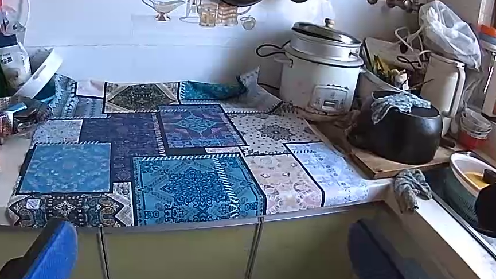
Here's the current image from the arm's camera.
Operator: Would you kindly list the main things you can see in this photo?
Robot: Countertop cloth, white cooker, dark pot, wooden board, rags, plastic bag, cabinets
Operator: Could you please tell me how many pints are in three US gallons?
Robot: 24 pints
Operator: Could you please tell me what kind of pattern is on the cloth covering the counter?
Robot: Patchwork of ornate rectangles
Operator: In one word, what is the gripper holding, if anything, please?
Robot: Nothing
